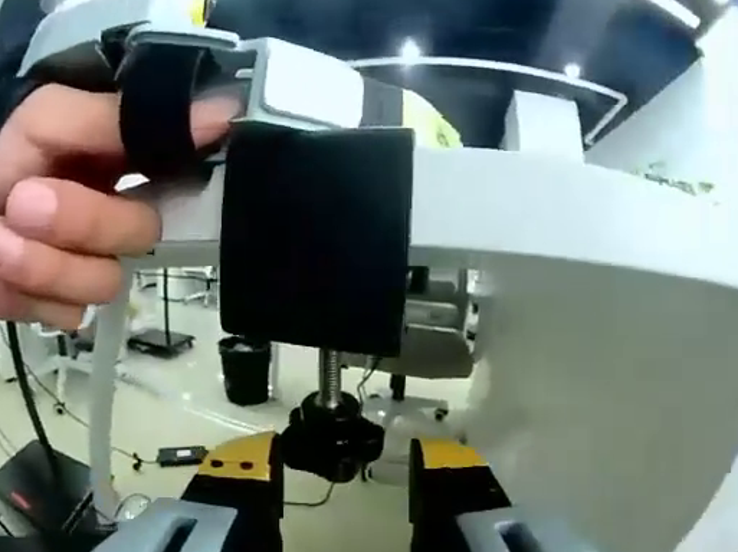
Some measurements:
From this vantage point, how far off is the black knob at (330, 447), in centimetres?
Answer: 9.1 cm
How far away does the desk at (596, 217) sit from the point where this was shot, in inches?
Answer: 2.3 in
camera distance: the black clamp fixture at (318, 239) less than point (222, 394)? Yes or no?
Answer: Yes
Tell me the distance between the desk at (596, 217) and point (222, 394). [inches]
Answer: 64.2 in
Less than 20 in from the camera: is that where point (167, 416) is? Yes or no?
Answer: No
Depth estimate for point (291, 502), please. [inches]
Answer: 27.3 in
